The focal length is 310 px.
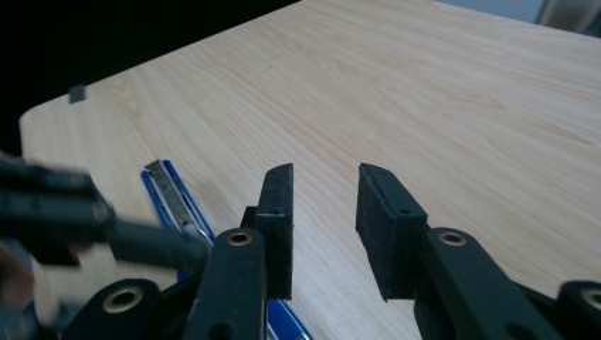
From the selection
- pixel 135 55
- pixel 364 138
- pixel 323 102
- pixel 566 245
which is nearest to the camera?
pixel 566 245

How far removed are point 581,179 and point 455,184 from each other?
89 mm

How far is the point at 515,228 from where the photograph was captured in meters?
0.207

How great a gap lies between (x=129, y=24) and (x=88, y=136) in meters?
0.406

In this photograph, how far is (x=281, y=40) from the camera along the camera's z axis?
1.509 feet

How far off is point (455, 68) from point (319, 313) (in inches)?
12.12

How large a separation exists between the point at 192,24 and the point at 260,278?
72.4 cm

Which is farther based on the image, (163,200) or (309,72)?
(309,72)

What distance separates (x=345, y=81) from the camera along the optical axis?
35.9cm

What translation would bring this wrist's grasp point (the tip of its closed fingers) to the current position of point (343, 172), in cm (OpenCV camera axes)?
(2.8, -0.4, 15.1)

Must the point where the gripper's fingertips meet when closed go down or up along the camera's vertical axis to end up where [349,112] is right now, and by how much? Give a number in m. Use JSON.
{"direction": "up", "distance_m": 0.065}

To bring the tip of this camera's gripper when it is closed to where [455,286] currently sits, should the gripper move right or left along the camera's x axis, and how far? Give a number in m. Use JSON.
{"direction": "right", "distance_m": 0.019}

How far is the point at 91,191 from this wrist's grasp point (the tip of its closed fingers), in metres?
0.094

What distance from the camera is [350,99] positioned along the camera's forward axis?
33.3 cm

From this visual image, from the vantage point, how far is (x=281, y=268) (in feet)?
0.253

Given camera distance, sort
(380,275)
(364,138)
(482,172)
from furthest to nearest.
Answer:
1. (364,138)
2. (482,172)
3. (380,275)

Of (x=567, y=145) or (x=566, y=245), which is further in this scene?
(x=567, y=145)

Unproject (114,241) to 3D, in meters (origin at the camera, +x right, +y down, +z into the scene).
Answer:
(-0.073, 0.028, 0.120)

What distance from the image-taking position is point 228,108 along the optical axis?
352 mm

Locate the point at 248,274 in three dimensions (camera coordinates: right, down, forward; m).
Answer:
(-0.010, 0.020, 0.059)

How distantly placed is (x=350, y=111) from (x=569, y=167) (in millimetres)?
186

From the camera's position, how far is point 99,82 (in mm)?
442

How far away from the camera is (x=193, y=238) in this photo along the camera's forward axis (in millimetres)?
106

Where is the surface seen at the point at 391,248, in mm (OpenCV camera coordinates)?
(22, 19, 74)

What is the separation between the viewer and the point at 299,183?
0.856 feet

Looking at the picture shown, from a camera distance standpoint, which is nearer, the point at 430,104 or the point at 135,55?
the point at 430,104

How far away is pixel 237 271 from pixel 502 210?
0.222m
